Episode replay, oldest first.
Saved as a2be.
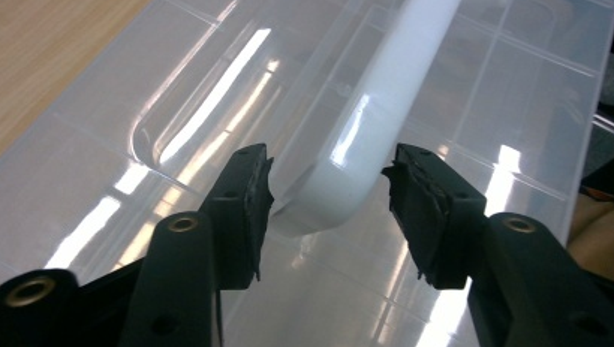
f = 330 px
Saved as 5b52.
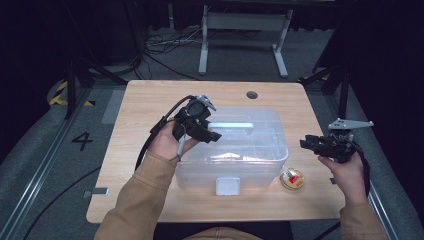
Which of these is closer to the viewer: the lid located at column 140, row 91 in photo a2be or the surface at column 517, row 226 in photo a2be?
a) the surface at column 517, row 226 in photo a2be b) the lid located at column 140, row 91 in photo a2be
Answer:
a
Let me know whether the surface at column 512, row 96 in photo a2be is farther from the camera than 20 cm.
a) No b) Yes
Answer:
b
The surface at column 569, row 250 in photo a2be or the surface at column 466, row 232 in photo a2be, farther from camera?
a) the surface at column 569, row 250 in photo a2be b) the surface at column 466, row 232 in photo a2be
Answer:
a
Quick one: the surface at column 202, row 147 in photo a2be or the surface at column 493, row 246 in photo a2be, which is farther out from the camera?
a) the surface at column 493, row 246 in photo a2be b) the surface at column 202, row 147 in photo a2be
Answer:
b
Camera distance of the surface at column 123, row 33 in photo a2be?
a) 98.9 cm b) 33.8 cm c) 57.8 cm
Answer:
b
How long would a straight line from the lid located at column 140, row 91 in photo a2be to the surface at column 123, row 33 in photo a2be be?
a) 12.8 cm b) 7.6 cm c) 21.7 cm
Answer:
b
